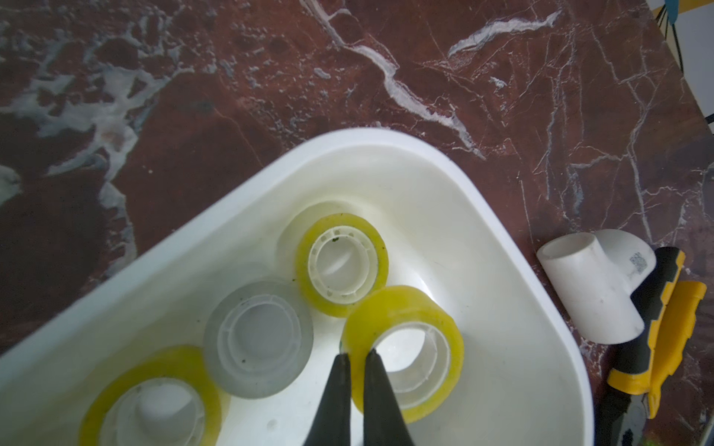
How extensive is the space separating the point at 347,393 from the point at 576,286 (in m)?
0.170

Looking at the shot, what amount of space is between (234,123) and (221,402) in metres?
0.126

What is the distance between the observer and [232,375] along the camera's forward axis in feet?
0.355

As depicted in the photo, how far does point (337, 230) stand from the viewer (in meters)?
0.130

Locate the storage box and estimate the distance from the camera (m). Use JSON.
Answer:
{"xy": [502, 239], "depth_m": 0.097}

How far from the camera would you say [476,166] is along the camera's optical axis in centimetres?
17.8

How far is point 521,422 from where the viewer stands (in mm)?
122

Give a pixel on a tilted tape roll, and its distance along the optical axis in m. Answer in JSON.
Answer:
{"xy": [409, 309], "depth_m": 0.096}

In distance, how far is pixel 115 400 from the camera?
9.8 centimetres

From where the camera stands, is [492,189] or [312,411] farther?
[492,189]

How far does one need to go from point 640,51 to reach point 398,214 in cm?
31.0

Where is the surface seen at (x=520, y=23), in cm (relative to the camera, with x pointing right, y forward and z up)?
(13.3, 20.2, 15.0)

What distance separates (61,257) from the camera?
11.1 centimetres

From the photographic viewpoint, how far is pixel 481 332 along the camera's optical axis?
152 mm

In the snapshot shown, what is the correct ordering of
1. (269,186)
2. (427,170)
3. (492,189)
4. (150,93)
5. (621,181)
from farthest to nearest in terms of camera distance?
(621,181)
(492,189)
(150,93)
(427,170)
(269,186)

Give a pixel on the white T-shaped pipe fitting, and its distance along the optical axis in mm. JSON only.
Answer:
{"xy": [595, 285], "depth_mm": 156}

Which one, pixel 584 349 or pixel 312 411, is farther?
pixel 584 349

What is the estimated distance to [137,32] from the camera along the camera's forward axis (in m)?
0.126

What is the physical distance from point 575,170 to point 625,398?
0.162 m

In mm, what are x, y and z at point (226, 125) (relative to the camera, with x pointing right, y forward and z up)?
(-70, 134, 49)
